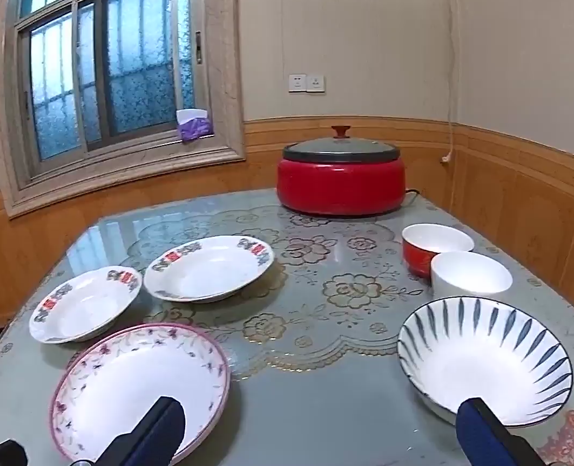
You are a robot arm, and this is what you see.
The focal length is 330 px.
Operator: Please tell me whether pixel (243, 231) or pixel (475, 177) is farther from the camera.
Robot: pixel (475, 177)
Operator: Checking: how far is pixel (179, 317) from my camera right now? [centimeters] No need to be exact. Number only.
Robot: 41
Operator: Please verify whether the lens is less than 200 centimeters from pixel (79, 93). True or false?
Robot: True
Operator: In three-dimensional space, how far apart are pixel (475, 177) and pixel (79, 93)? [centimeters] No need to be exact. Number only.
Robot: 199
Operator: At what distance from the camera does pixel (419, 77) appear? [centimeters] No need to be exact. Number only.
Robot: 145
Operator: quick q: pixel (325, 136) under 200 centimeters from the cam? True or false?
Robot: True
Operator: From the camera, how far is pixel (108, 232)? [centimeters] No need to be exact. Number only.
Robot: 77
